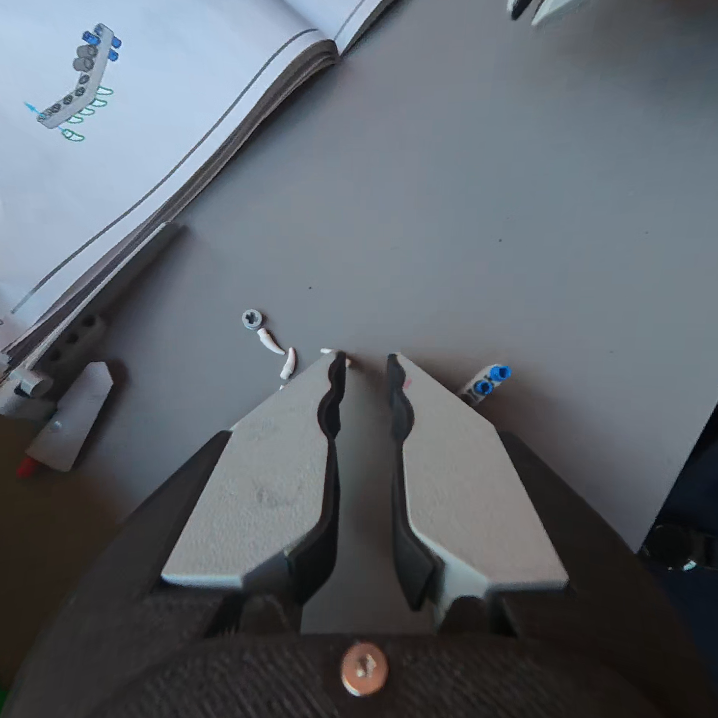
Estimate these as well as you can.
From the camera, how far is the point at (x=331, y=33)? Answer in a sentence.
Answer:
The distance between the camera and the point at (x=331, y=33) comes out to 0.195 m.
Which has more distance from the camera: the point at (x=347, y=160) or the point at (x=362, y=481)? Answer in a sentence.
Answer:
Checking the point at (x=362, y=481) against the point at (x=347, y=160), the farther from the camera turns out to be the point at (x=347, y=160).
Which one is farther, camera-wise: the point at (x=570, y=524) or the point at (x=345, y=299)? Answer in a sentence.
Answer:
Of the point at (x=570, y=524) and the point at (x=345, y=299), the one farther from the camera is the point at (x=345, y=299).
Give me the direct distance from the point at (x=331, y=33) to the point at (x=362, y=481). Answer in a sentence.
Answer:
From the point at (x=331, y=33) to the point at (x=362, y=481) it is 0.200 m.
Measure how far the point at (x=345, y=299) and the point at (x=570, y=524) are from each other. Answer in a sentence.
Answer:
distance from the point at (x=345, y=299) to the point at (x=570, y=524) is roughly 0.122 m
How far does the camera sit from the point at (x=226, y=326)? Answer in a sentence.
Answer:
The range from the camera to the point at (x=226, y=326) is 0.160 m.
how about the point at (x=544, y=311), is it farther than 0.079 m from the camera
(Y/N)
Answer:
Y
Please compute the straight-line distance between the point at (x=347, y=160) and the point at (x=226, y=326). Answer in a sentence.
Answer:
Measured in 3D, the distance from the point at (x=347, y=160) to the point at (x=226, y=326) is 0.092 m.
